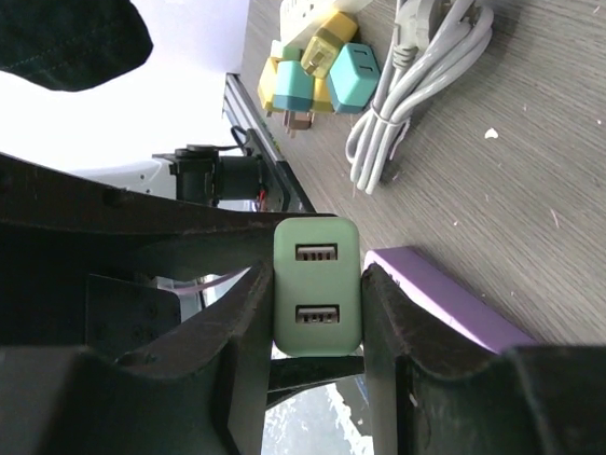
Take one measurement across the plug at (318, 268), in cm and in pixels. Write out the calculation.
Actual span ~ 3.9 cm
Edge pixels: (318, 218), (318, 355)
Apparent span = 355 - 218 = 137 px
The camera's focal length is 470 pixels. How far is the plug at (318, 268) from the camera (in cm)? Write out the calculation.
Depth = focal length * actual span / apparent span = 470 * 3.9 / 137 = 13.4 cm
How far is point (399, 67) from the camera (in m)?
0.298
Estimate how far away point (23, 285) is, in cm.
13.2
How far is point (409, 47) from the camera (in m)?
0.283
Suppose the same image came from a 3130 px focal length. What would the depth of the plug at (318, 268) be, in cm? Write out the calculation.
Depth = focal length * actual span / apparent span = 3130 * 3.9 / 137 = 89.1 cm
